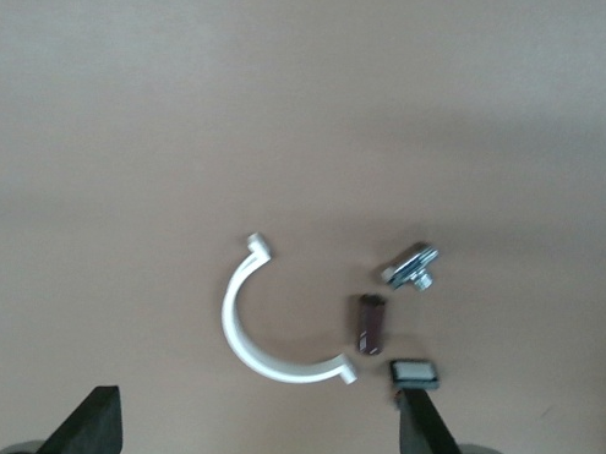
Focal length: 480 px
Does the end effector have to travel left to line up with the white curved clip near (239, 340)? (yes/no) yes
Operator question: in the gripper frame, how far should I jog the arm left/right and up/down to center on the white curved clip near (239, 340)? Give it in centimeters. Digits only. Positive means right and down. -4.6, 8.5
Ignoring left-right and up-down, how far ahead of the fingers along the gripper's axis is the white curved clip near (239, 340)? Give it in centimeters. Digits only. 35.1
